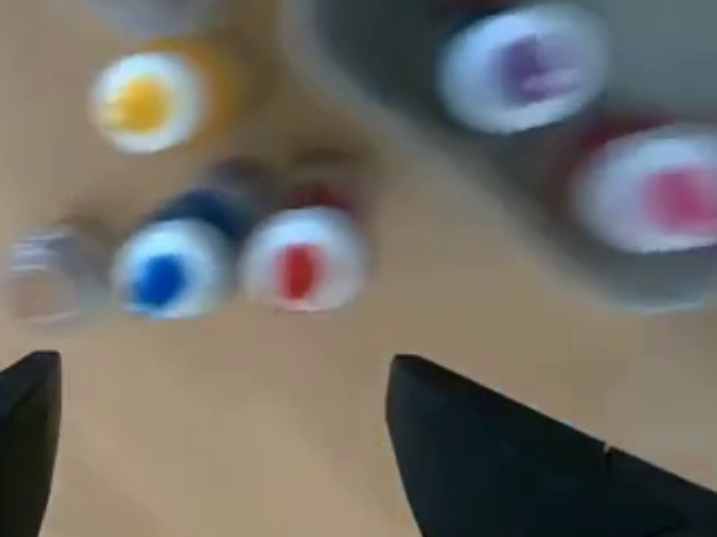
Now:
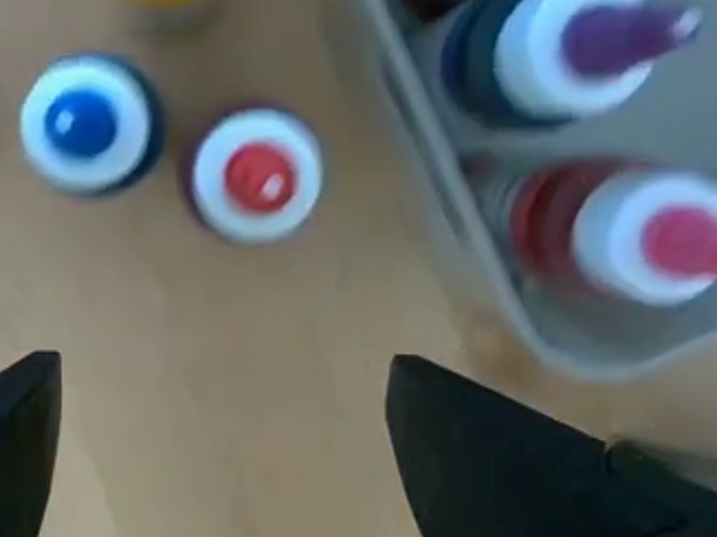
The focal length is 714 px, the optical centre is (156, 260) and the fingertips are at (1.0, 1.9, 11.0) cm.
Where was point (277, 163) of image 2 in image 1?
[302, 259]
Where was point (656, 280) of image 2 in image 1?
[673, 233]
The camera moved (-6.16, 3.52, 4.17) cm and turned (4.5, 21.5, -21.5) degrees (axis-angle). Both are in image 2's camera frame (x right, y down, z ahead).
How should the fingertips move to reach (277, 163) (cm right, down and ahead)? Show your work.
Same point in image 1: (302, 259)
Lens distortion: small
Without the rotation = (302, 259) rotated by (-4.5, -21.5, 21.5) degrees = (17, 318)
Shift in x = 17 − 277 = -260 px
Pixels from centre = 17 − 156 = -139 px
Depth = (focal length × move right − pixels from centre × move ahead) ÷ shift = (714 × (-6.16) − (-139) × 4.17) ÷ (-260) = (-4398.24 − (-579.63)) ÷ (-260) = -3818.61 ÷ (-260) = 14.7 cm
Right of the camera = (x − centre x) × depth ÷ focal length = (277 − 156) × 14.7 ÷ 714 = 2.5 cm
Down from the camera = (y − centre y) × depth ÷ focal length = (163 − 260) × 14.7 ÷ 714 = -2.0 cm
Offset = (right, down, depth) − fingertips = (2.5, -2.0, 14.7) − (1.0, 1.9, 11.0) = (1.5, -3.9, 3.7) cm
Would the fingertips close on that exact spot? no
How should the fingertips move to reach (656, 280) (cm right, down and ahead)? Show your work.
Same point in image 1: (673, 233)
Lens distortion: small
Without the rotation = (673, 233) rotated by (-4.5, -21.5, 21.5) degrees = (316, 405)
Shift in x = 316 − 656 = -340 px
Pixels from centre = 316 − 156 = 160 px
Depth = (focal length × move right − pixels from centre × move ahead) ÷ shift = (714 × (-6.16) − 160 × 4.17) ÷ (-340) = (-4398.24 − 667.2) ÷ (-340) = -5065.44 ÷ (-340) = 14.9 cm
Right of the camera ≈ 10.6 cm
Down from the camera ≈ 0.4 cm
Offset = (right, down, depth) − fingertips = (10.6, 0.4, 14.9) − (1.0, 1.9, 11.0) = (9.6, -1.5, 3.9) cm
Would the fingertips close on that exact spot? no
